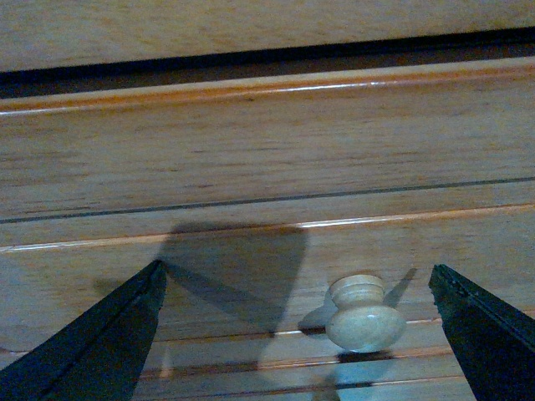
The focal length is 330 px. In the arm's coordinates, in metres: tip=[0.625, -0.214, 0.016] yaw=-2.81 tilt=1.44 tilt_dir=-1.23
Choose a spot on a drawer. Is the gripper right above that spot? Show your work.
Drawer: pixel (252, 142)
Spot straight below the gripper: (296, 275)
Gap right in the image ~ -0.010 m
Gap up in the image ~ -0.003 m
Image right, in the arm's axes = (cos(yaw), sin(yaw)) = (cos(-2.81), sin(-2.81)) = (-0.946, -0.326)
Image up, in the arm's axes = (-sin(yaw), cos(yaw)) = (0.326, -0.946)
Move = gap right * image right + gap up * image up = -0.010 * (-0.946, -0.326) + (-0.003) * (0.326, -0.946) = (0.008, 0.006) m
New position = tip + move = (0.625, -0.214) + (0.008, 0.006) = (0.633, -0.208) m
Distance to move = sqrt(0.008**2 + 0.006**2) = 0.010 m
Lined up (within 0.02 m)? 0.010 < 0.02, so yes
